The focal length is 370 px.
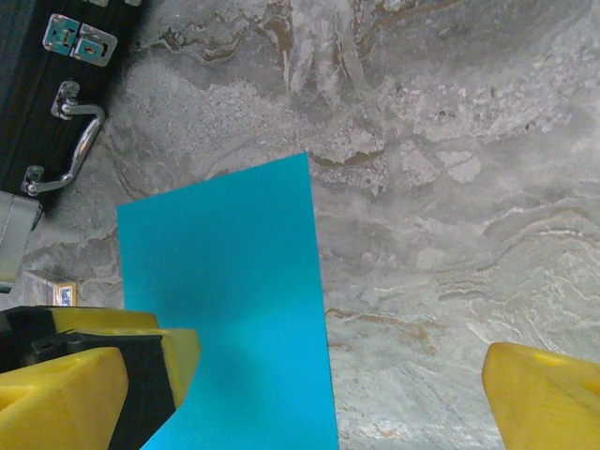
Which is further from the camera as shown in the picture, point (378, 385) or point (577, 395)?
point (378, 385)

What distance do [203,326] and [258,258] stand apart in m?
0.069

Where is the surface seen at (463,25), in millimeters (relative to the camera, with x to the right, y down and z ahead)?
(62, -76, 138)

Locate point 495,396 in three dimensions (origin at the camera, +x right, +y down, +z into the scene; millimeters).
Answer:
(48, 42, 90)

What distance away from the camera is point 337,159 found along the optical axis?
17.4cm

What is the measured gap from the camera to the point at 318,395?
0.607 feet

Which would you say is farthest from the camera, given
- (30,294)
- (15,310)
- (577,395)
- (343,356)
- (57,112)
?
(30,294)

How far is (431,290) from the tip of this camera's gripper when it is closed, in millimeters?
76

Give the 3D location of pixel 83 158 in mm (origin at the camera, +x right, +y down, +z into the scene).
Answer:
(-200, -61, 334)

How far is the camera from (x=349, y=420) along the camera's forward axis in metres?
0.174

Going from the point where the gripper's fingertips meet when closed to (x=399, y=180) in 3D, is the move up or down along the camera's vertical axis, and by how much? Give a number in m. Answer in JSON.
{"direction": "up", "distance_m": 0.055}

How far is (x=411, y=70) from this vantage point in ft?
0.495

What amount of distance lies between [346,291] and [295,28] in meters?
0.134

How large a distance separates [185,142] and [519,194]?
19.8 cm

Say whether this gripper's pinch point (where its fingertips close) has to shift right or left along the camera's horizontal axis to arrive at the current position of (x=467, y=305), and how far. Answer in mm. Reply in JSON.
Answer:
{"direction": "right", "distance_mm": 63}

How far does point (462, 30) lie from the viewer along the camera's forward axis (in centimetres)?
13.8

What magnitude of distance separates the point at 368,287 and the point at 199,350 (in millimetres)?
102

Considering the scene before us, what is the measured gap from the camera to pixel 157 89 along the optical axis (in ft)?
0.857

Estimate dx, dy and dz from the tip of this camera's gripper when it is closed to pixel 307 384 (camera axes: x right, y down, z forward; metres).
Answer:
(0.002, 0.047, 0.096)

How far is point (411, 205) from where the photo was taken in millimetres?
153

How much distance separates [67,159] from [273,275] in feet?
0.820

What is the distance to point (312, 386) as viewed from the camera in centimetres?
18.7

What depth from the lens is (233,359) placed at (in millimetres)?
221

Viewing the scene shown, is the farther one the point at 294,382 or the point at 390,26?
the point at 294,382

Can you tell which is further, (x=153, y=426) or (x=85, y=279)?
(x=85, y=279)

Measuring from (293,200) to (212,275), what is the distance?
80 mm

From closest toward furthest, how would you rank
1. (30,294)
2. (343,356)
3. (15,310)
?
(343,356), (15,310), (30,294)
